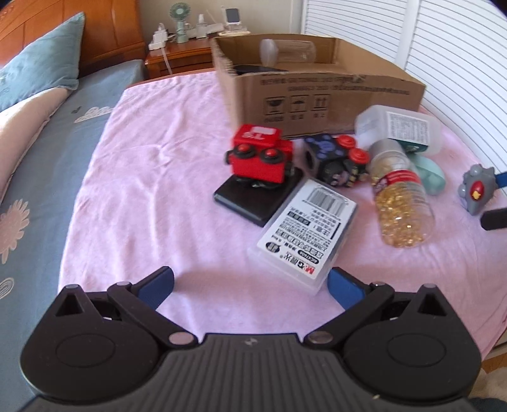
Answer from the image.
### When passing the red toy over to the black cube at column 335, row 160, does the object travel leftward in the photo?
no

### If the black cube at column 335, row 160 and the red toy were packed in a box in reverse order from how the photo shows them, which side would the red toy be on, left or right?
right

